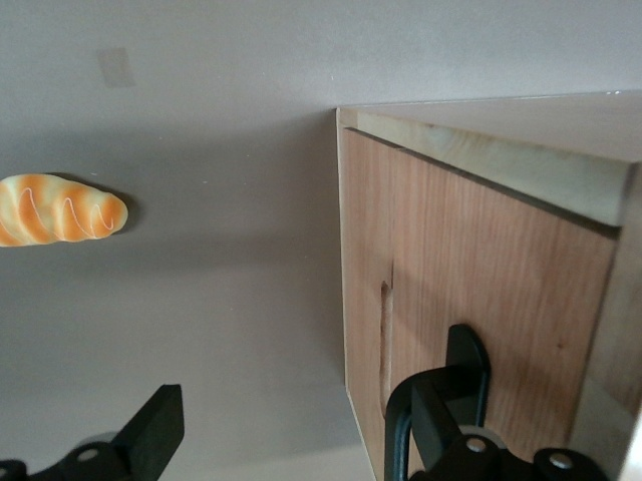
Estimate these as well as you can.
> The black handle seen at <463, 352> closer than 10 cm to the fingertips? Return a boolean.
true
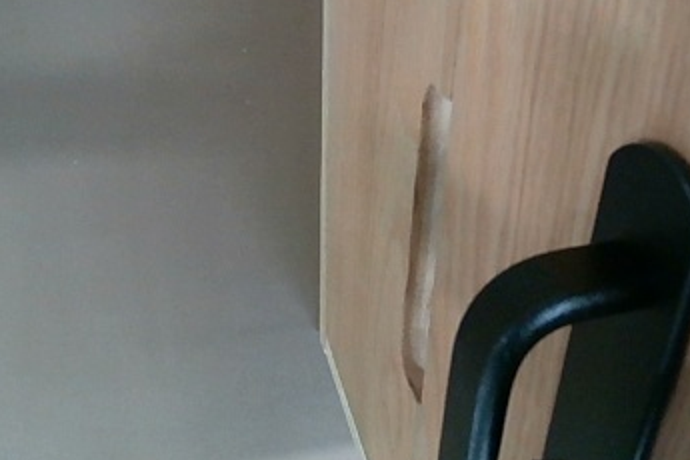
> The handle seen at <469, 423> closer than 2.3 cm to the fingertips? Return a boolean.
false
